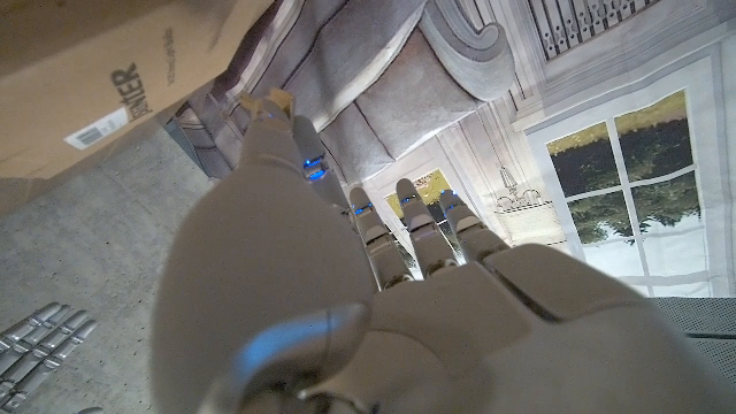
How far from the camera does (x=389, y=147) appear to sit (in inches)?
22.13

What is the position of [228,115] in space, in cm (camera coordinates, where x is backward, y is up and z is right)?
(-70.2, 25.1, -37.3)

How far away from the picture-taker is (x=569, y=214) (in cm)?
52.6

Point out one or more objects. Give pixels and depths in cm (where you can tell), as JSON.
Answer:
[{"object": "box", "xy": [79, 79], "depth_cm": 10.0}, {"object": "key", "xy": [281, 101]}]

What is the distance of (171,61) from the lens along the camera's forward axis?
13.9 centimetres

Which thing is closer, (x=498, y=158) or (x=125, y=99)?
(x=125, y=99)

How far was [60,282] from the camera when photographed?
1.986ft

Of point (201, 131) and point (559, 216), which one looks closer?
point (559, 216)

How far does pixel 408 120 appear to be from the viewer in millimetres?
517

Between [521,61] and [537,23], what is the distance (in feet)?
0.153

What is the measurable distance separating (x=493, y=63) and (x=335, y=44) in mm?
280

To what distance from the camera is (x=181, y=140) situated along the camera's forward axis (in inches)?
31.42

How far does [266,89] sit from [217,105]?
17.6 cm

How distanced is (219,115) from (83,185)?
366 mm

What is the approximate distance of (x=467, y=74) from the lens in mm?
443

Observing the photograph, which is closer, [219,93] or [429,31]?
[429,31]

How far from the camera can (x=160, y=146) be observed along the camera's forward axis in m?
0.783

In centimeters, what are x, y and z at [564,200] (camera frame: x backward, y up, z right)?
(-51.3, 2.7, 40.0)
